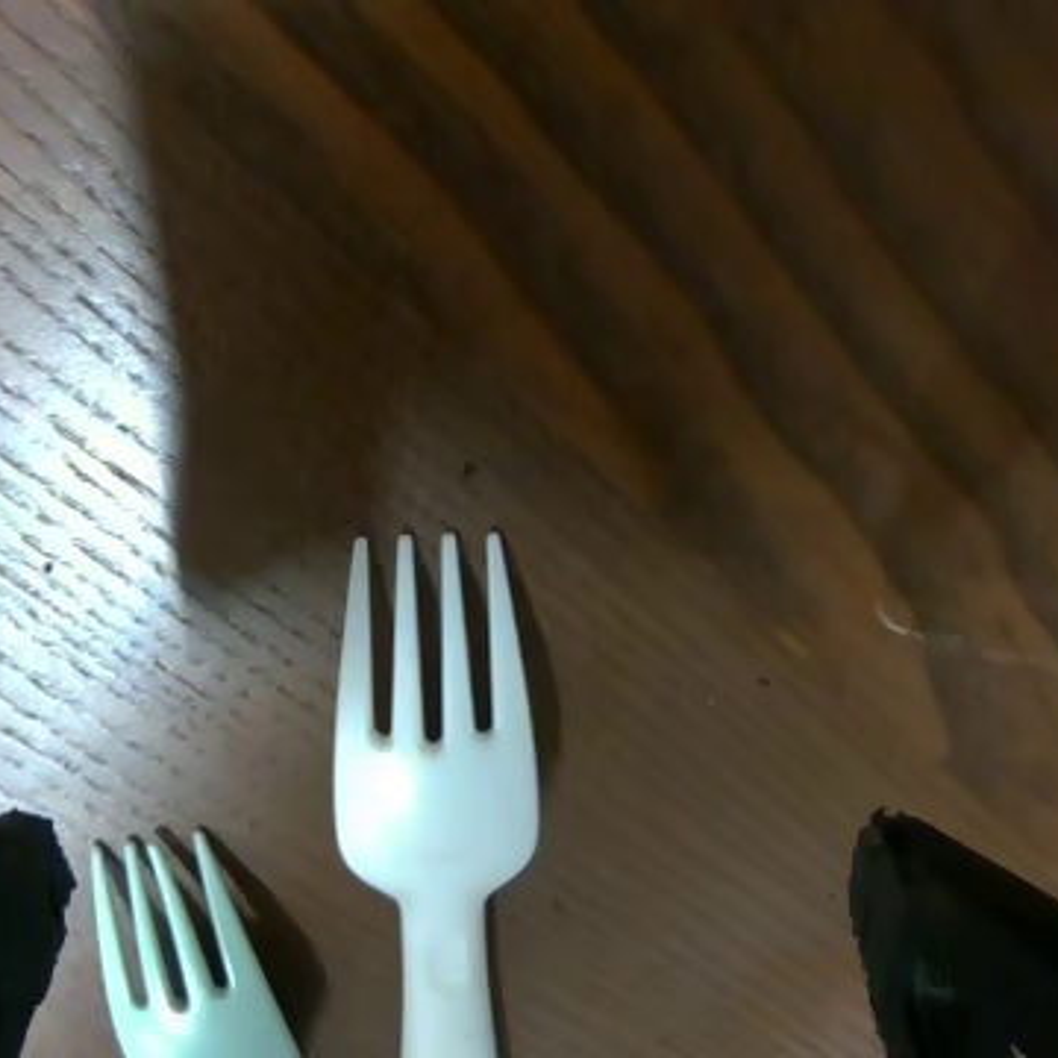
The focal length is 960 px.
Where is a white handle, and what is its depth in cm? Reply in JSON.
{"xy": [445, 924], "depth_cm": 13.7}
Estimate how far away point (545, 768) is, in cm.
13.1
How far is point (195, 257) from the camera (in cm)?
9.7
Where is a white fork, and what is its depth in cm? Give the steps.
Pixel: (436, 797)
Opposite edges: (336, 794), (536, 794)
Size in the image = 536 - 336 = 200 px
Physical size ≈ 2.6 cm
Distance = focal length · physical size / size in the image = 960 · 2.6 / 200 = 12.5 cm
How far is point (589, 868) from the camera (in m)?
0.141
